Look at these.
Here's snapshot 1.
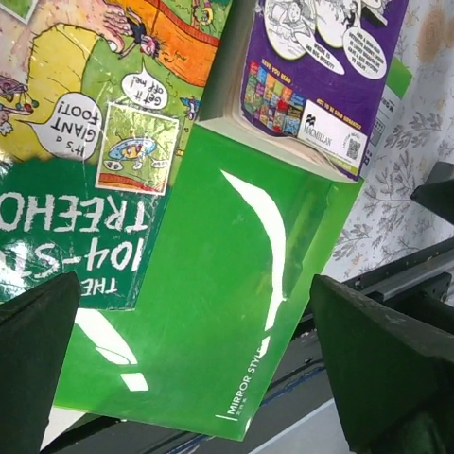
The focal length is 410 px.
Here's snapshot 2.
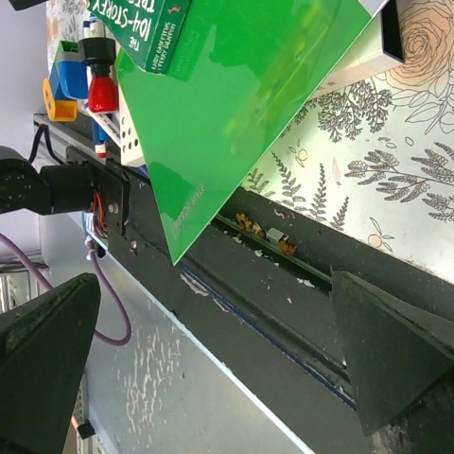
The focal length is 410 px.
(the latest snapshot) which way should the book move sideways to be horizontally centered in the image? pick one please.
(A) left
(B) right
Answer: A
